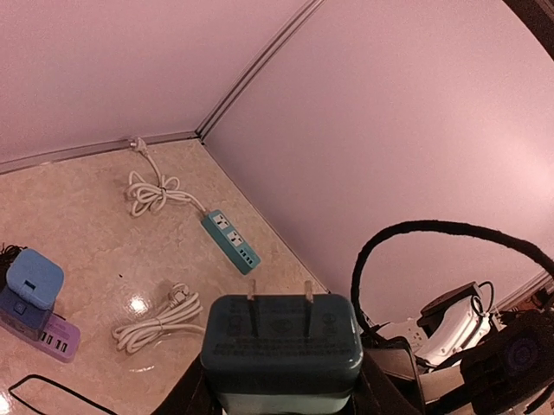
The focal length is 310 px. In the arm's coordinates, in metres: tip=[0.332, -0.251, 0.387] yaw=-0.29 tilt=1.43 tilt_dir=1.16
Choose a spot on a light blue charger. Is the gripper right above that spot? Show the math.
Light blue charger: at (33, 277)
Where the gripper would land: below the picture
Offset right in the picture ≈ -0.131 m
Offset up in the picture ≈ 0.117 m
Picture right, in the arm's axes = (cos(yaw), sin(yaw)) = (cos(-0.29), sin(-0.29)) = (0.958, -0.286)
Picture up, in the arm's axes = (-sin(yaw), cos(yaw)) = (0.286, 0.958)
Move = offset right × picture right + offset up × picture up = -0.131 × (0.958, -0.286) + 0.117 × (0.286, 0.958) = (-0.092, 0.150) m
Goal = tip + move = (0.332, -0.251) + (-0.092, 0.150) = (0.240, -0.101) m
Distance to move = √((-0.092)² + 0.150²) = 0.176 m
Lined up (within 0.02 m)? 0.176 ≥ 0.02, so no
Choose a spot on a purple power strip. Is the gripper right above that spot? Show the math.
Purple power strip: at (61, 337)
Where the gripper would land: below the picture
Offset right in the picture ≈ -0.074 m
Offset up in the picture ≈ 0.097 m
Picture right, in the arm's axes = (cos(yaw), sin(yaw)) = (cos(-0.29), sin(-0.29)) = (0.958, -0.286)
Picture up, in the arm's axes = (-sin(yaw), cos(yaw)) = (0.286, 0.958)
Move = offset right × picture right + offset up × picture up = -0.074 × (0.958, -0.286) + 0.097 × (0.286, 0.958) = (-0.043, 0.114) m
Goal = tip + move = (0.332, -0.251) + (-0.043, 0.114) = (0.289, -0.137) m
Distance to move = √((-0.043)² + 0.114²) = 0.122 m
Lined up (within 0.02 m)? 0.122 ≥ 0.02, so no
